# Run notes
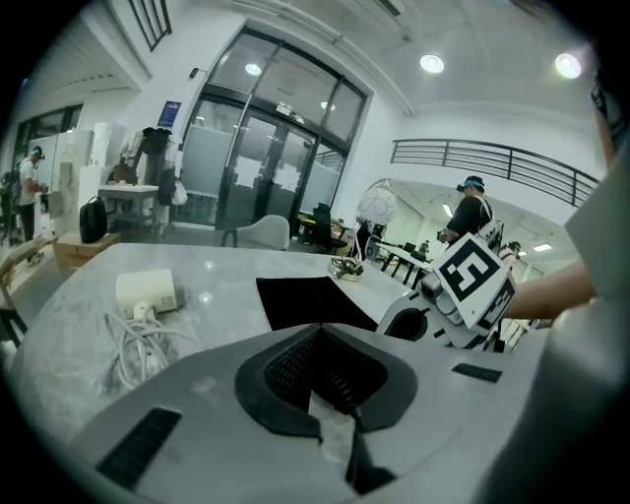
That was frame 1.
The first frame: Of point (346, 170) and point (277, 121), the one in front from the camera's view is point (277, 121).
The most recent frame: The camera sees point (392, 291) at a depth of 0.58 metres.
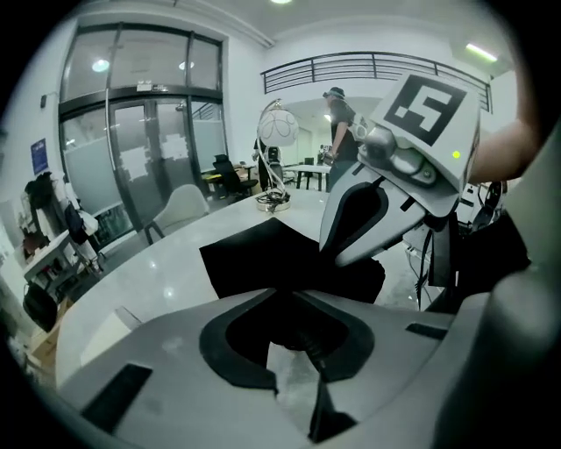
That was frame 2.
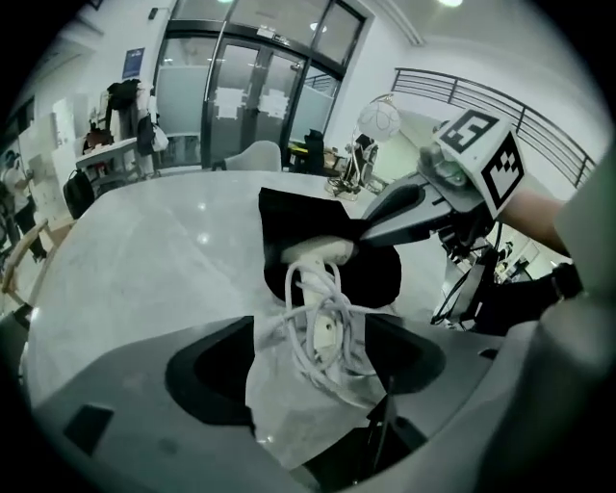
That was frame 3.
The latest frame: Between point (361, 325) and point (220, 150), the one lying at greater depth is point (220, 150).
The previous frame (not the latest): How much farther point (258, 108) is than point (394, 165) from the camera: 2.96 metres.
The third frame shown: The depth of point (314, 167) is 2.43 metres.
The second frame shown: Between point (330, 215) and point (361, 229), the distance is 0.04 metres.
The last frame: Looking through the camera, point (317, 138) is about 2.27 metres away.
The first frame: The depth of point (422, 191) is 3.47 metres.
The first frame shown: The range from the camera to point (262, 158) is 2.53 metres.
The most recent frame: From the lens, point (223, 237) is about 0.22 metres away.
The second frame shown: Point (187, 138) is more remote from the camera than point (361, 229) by 2.02 metres.
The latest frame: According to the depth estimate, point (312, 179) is 0.60 metres from the camera.
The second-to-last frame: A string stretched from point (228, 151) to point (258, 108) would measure 1.61 metres.
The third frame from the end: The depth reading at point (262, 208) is 2.94 metres.
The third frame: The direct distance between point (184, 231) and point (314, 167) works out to 2.64 metres.
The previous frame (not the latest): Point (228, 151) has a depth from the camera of 3.02 metres.
